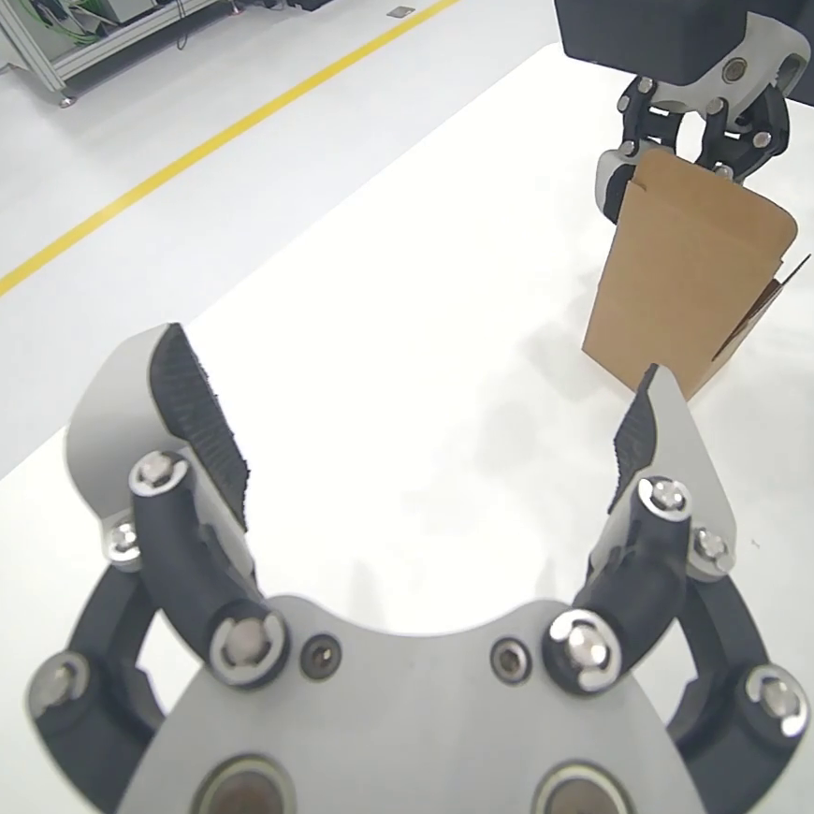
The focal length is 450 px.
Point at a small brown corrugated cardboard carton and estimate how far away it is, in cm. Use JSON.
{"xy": [698, 249], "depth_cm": 22.1}
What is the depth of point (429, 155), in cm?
51.8
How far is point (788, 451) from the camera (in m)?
0.294
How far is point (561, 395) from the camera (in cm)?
34.3
